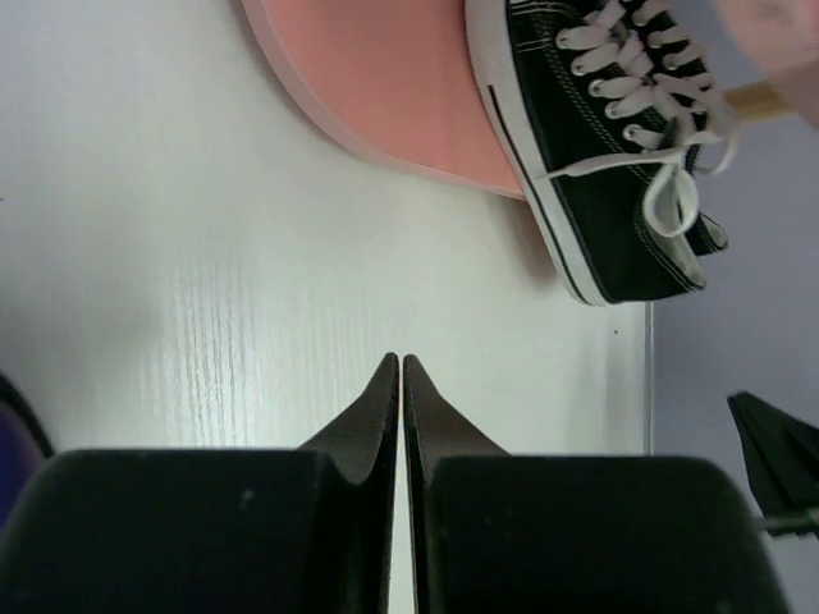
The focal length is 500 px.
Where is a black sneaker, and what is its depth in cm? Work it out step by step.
Position in the image: (593, 137)
Opposite edges: (518, 173), (677, 103)
Apparent span = √((677 - 518)² + (173 - 103)²) = 174 px
Actual span ≈ 9.5 cm
Depth = focal length × actual span / apparent span = 500 × 9.5 / 174 = 27.3 cm
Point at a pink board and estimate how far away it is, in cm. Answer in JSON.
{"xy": [376, 69], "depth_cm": 24.0}
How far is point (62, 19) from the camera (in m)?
0.180
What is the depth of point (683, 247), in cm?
31.4
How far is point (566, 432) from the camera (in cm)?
41.6
